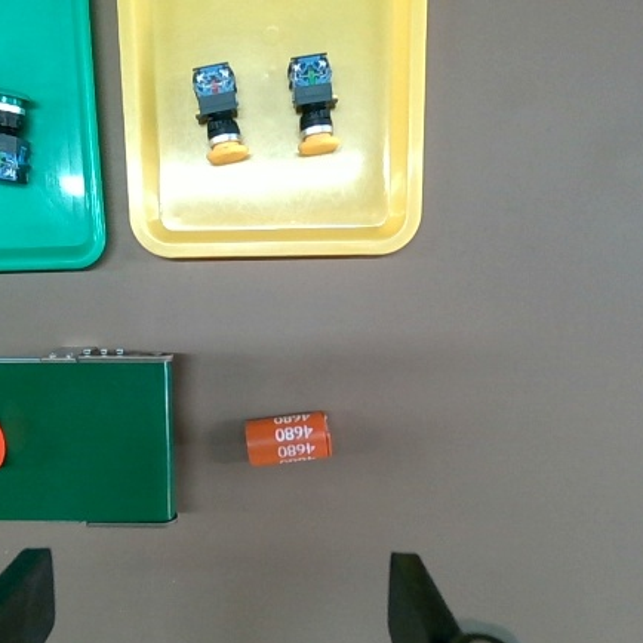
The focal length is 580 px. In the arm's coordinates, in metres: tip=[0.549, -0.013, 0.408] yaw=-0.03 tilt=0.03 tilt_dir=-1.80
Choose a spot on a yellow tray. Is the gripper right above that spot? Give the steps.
Yellow tray: pixel (351, 200)
Spot straight below the gripper: (252, 357)
Offset right in the image ~ 0.098 m
Offset up in the image ~ 0.149 m
Image right, in the arm's axes = (cos(yaw), sin(yaw)) = (cos(-0.03), sin(-0.03)) = (1.000, -0.030)
Image up, in the arm's axes = (-sin(yaw), cos(yaw)) = (0.030, 1.000)
Move = offset right * image right + offset up * image up = 0.098 * (1.000, -0.030) + 0.149 * (0.030, 1.000) = (0.102, 0.146) m
Target = tip + move = (0.549, -0.013) + (0.102, 0.146) = (0.651, 0.133) m
Distance to move = sqrt(0.102**2 + 0.146**2) = 0.178 m
Lined up (within 0.02 m)? 0.178 >= 0.02, so no
